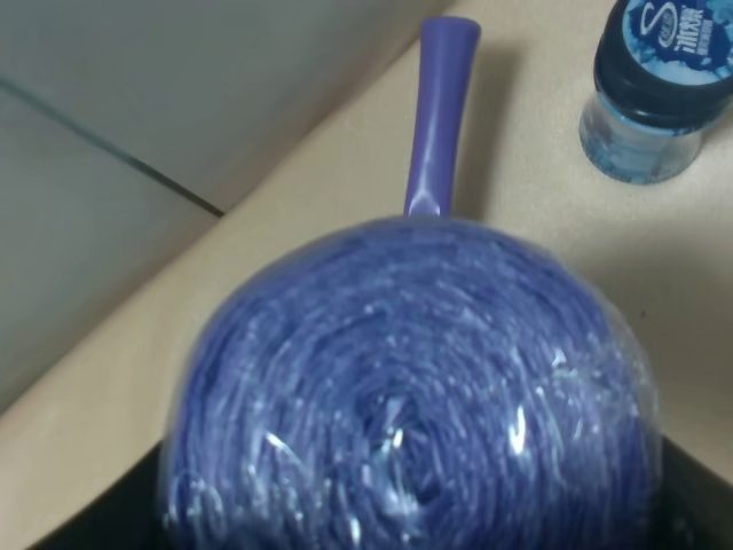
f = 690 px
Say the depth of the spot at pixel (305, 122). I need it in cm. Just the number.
32.9

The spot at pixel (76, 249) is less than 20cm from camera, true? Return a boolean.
false

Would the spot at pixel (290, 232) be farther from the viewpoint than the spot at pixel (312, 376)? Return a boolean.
true

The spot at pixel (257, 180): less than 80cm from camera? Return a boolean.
true

